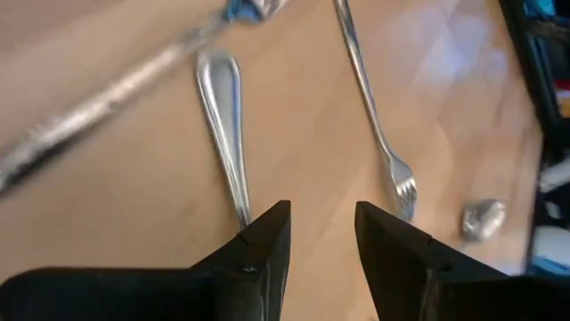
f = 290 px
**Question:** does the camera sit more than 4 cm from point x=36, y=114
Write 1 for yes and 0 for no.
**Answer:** 1

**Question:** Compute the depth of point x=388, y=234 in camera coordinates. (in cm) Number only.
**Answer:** 7.4

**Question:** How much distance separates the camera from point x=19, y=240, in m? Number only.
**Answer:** 0.083

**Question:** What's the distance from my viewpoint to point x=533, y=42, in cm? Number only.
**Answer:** 43.9

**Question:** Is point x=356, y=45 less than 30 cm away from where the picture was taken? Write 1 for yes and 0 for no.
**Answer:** 1

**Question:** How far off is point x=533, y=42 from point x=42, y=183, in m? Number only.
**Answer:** 0.605

